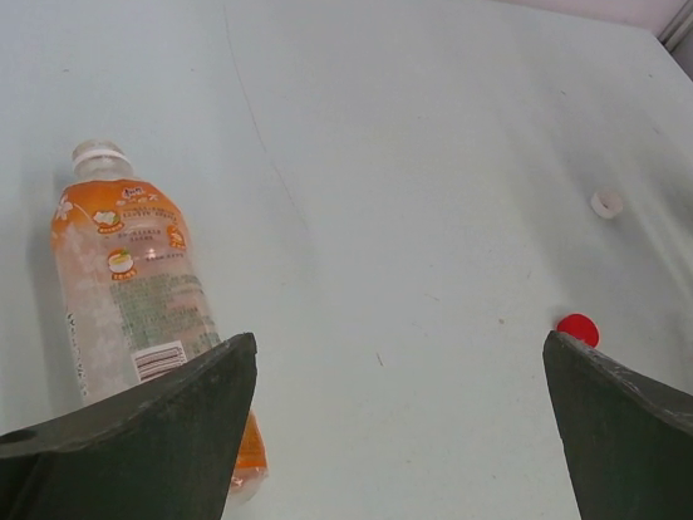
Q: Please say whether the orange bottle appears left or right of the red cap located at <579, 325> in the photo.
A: Left.
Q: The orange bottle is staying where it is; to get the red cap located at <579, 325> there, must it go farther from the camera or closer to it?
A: Closer.
